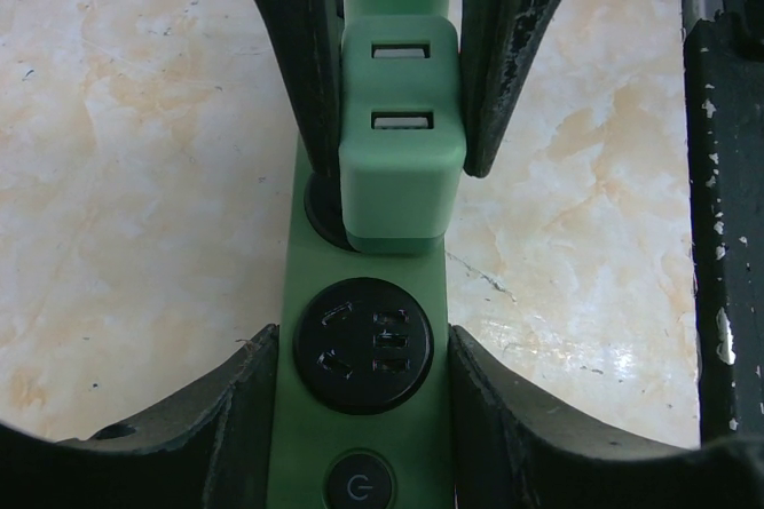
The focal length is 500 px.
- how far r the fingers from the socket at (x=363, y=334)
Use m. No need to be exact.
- 0.02 meters
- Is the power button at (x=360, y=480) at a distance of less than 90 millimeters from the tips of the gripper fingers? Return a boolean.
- true
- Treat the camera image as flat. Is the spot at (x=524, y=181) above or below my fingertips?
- above
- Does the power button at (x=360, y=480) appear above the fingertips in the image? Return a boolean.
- false
